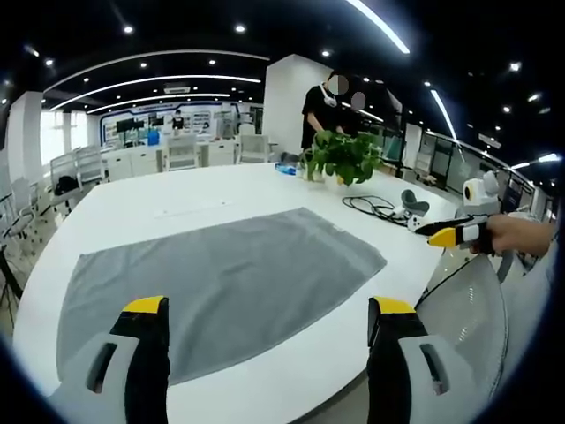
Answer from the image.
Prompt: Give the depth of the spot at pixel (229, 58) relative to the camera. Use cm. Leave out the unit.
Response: 323.2

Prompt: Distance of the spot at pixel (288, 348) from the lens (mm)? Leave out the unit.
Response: 209

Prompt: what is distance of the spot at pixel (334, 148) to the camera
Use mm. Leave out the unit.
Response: 743

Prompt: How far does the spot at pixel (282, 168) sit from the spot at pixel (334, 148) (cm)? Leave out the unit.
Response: 40.0

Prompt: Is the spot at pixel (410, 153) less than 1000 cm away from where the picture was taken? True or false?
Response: true

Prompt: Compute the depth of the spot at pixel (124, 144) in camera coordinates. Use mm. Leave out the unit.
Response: 3876

